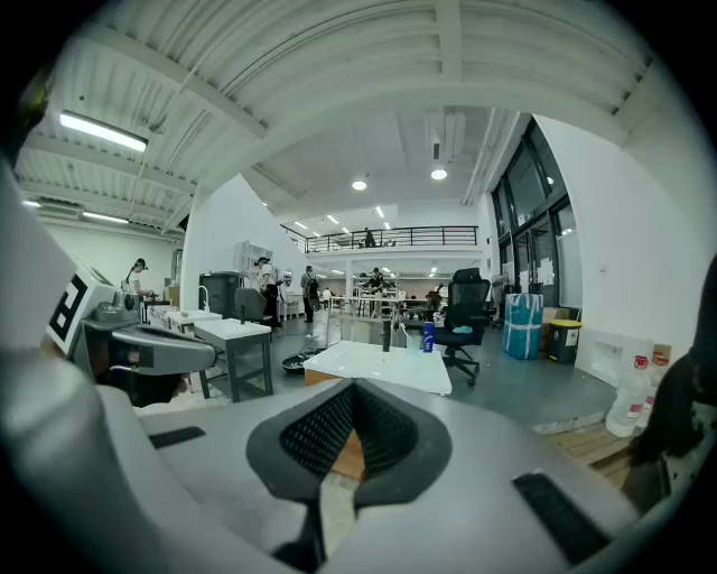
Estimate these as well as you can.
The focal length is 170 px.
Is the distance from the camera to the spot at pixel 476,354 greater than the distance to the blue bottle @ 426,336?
yes
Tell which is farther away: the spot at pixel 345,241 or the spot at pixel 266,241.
the spot at pixel 345,241
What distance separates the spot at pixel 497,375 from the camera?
1.39 meters
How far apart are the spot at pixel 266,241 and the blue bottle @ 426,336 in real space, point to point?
4.26 meters
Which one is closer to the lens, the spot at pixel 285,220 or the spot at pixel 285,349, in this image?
the spot at pixel 285,349
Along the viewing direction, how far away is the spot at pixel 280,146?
1.34 meters
